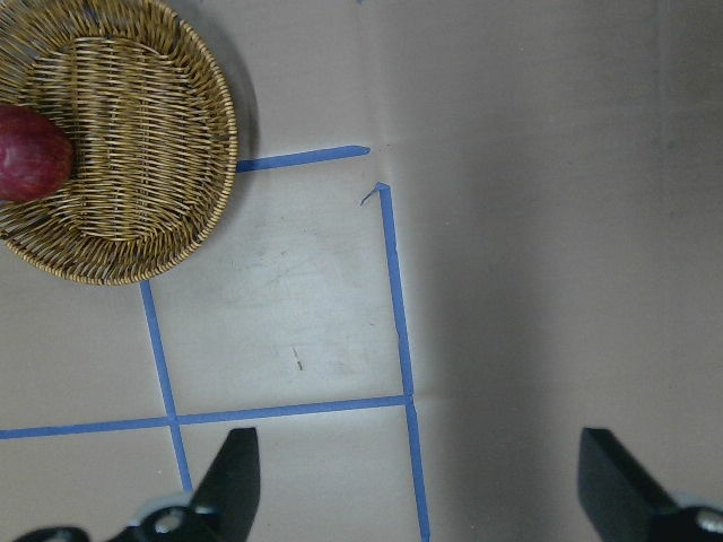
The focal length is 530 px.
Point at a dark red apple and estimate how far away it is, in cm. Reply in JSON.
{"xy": [36, 151], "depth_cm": 42.3}
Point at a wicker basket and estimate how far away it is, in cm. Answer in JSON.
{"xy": [124, 76], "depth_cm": 45.3}
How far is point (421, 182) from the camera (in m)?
0.46
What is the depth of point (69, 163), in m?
0.45
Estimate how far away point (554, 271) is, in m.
0.47
